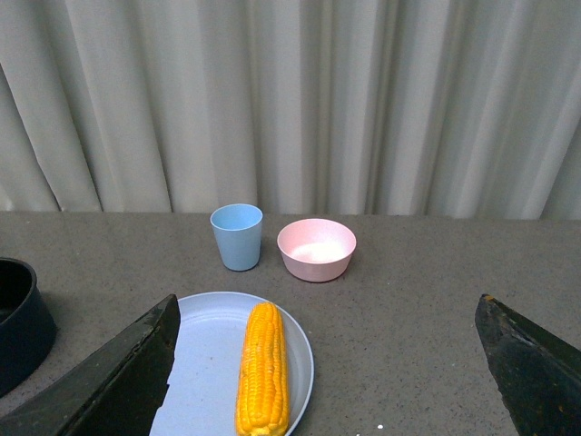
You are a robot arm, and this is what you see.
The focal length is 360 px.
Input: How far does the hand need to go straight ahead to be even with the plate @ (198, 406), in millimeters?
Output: Close to 145 mm.
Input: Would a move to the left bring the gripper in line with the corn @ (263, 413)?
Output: Yes
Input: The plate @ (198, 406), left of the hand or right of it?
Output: My answer: left.
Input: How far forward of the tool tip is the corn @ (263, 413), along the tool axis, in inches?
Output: 4.2 in from the fingertips.
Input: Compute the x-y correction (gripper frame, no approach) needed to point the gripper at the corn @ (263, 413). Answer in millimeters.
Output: Move 32 mm to the left and 225 mm down.
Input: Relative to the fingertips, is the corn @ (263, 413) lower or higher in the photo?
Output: The corn @ (263, 413) is lower in the photo.
